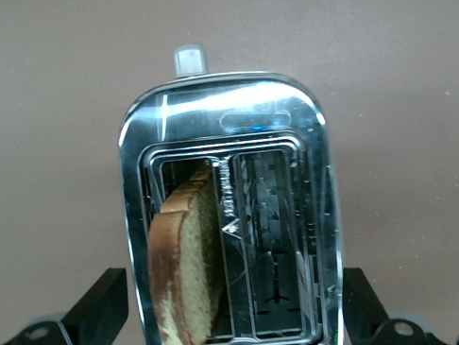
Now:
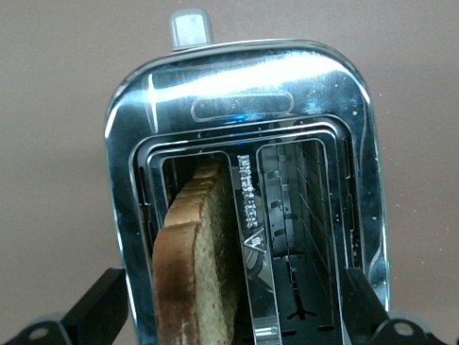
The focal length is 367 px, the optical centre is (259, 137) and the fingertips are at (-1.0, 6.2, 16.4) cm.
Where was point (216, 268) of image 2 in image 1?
[203, 251]
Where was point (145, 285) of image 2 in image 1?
[145, 260]
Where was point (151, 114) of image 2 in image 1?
[154, 127]
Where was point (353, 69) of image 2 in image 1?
[311, 96]
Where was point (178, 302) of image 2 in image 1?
[166, 266]
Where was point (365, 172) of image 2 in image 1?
[319, 177]
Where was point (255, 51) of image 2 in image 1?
[233, 81]
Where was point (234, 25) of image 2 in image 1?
[234, 54]
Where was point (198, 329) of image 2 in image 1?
[180, 289]
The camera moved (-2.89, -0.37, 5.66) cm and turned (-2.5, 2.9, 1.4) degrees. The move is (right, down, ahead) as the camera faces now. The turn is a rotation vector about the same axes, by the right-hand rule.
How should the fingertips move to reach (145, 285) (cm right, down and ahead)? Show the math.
Match in image 1: (145, 260)
Lens distortion: small
With the camera's turn undone = (145, 260) rotated by (2.5, -2.9, -1.4) degrees = (129, 247)
Disparity in y = 247 − 285 = -38 px
Pixels from centre = 247 − 137 = 110 px
Depth = (focal length × move down − pixels from centre × move ahead) / disparity = (367 × (-0.37) − 110 × 5.66) / (-38) = (-135.79 − 622.6) / (-38) = -758.39 / (-38) = 20.0 cm
Right of the camera = (x − centre x) × depth / focal length = (145 − 259) × 20.0 / 367 = -6.2 cm
Down from the camera = (y − centre y) × depth / focal length = (285 − 137) × 20.0 / 367 = 8.1 cm
From the fingertips = (right, down, depth) − fingertips = (-6.2, 8.1, 20.0) − (-1.0, 6.2, 16.4) = (-5.2, 1.9, 3.6) cm
Would closing now pinch that exact spot? no
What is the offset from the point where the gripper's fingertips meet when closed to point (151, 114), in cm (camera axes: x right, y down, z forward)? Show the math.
Match in image 1: (154, 127)
Lens distortion: small
With the camera's turn undone = (154, 127) rotated by (2.5, -2.9, -1.4) degrees = (133, 114)
Disparity in x = 133 − 151 = -18 px
Pixels from centre = 133 − 259 = -126 px
Depth = (focal length × move right − pixels from centre × move ahead) / disparity = (367 × (-2.89) − (-126) × 5.66) / (-18) = (-1060.63 − (-713.16)) / (-18) = -347.47 / (-18) = 19.3 cm
Right of the camera = (x − centre x) × depth / focal length = (151 − 259) × 19.3 / 367 = -5.7 cm
Down from the camera = (y − centre y) × depth / focal length = (114 − 137) × 19.3 / 367 = -1.2 cm
From the fingertips = (right, down, depth) − fingertips = (-5.7, -1.2, 19.3) − (-1.0, 6.2, 16.4) = (-4.7, -7.4, 2.9) cm
Would closing now pinch that exact spot? no
